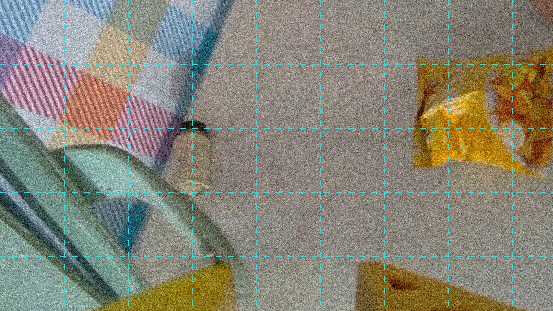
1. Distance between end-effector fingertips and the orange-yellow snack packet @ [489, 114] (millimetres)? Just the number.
303
